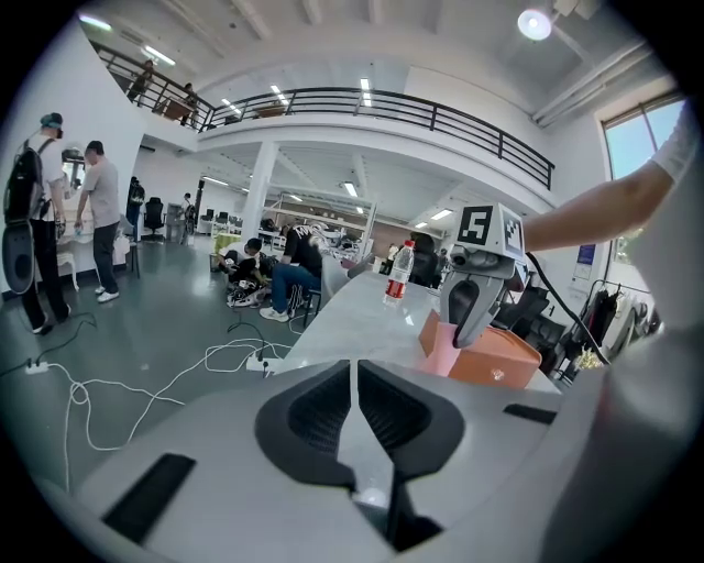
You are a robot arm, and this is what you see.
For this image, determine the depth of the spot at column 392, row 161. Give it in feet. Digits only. 8
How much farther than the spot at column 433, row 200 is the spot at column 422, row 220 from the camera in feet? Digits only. 2
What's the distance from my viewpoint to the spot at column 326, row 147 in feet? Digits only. 8
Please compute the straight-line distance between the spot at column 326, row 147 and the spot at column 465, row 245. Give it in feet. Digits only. 10
